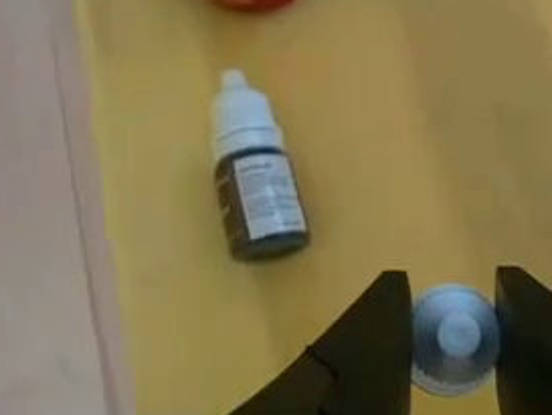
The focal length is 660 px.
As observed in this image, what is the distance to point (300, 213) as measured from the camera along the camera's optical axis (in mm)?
154

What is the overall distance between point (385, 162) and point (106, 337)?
0.079 metres

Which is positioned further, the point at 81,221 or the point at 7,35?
the point at 7,35

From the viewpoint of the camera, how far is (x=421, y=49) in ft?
0.565

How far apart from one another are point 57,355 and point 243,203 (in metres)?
0.058

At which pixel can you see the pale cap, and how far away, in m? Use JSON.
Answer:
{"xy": [455, 333], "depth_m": 0.088}

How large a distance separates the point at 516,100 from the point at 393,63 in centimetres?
3.4

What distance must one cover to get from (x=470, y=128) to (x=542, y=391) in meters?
0.103

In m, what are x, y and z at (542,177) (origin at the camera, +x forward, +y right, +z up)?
(0.156, 0.067, 0.008)

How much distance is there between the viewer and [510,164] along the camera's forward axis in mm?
159

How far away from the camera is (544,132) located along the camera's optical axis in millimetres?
159

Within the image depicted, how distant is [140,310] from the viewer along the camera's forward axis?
0.545ft

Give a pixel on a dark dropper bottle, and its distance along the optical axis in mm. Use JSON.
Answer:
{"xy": [257, 183], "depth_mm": 153}

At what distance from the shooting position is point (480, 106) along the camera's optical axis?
0.540 feet

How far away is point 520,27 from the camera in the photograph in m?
0.169

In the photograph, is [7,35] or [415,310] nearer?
[415,310]

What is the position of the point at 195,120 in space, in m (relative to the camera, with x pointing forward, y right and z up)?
(0.178, -0.020, 0.023)

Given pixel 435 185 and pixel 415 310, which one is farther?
pixel 435 185

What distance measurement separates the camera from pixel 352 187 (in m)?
0.165
